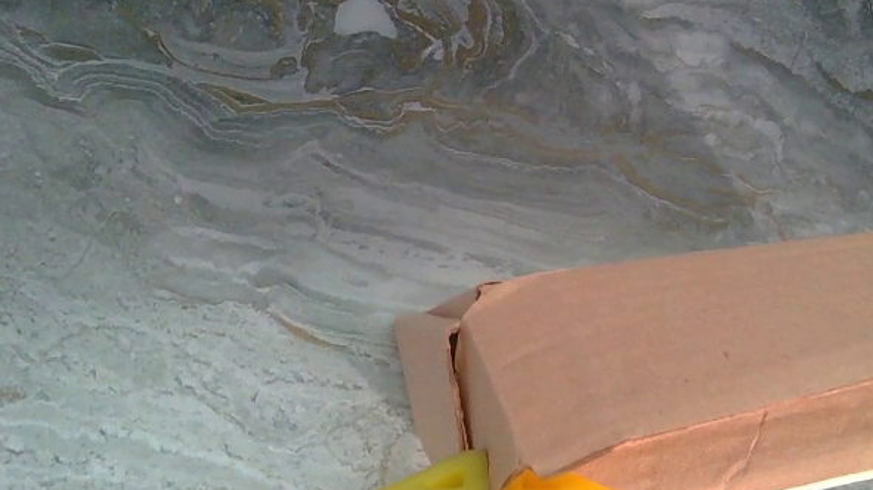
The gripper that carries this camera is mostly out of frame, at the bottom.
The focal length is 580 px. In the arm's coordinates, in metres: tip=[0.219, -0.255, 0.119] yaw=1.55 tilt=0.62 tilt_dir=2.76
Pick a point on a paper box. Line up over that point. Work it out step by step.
Paper box: pixel (709, 343)
Spot straight below the gripper: (415, 418)
Offset right in the image: about 0.041 m
Offset up in the image: about 0.023 m
Image right, in the arm's axes = (cos(yaw), sin(yaw)) = (cos(1.55), sin(1.55)) = (0.021, 1.000)
Image up, in the arm's axes = (-sin(yaw), cos(yaw)) = (-1.000, 0.021)
Move = offset right * image right + offset up * image up = 0.041 * (0.021, 1.000) + 0.023 * (-1.000, 0.021) = (-0.022, 0.041) m
Goal = tip + move = (0.219, -0.255) + (-0.022, 0.041) = (0.197, -0.214) m
Length of the move = sqrt((-0.022)^2 + 0.041^2) = 0.047 m
Lined up to begin with (within 0.02 m)? 0.047 >= 0.02, so no
